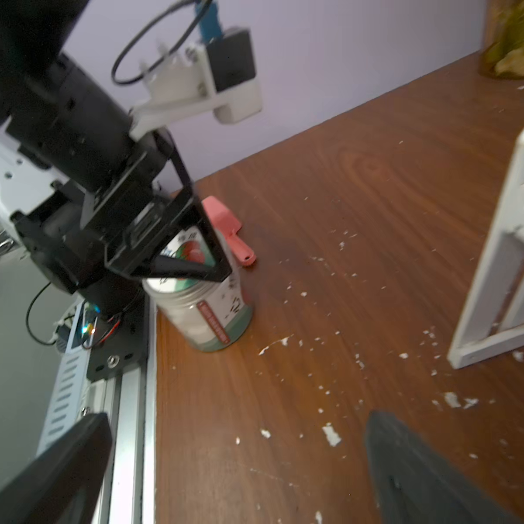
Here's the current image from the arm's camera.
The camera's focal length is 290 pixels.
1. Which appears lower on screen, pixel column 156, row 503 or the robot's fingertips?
Pixel column 156, row 503.
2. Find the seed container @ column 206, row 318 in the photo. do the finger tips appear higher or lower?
Lower.
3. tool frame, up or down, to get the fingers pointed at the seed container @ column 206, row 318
Down.
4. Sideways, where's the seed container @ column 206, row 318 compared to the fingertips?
Left by 0.026 metres.
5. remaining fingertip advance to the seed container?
0.163 metres.
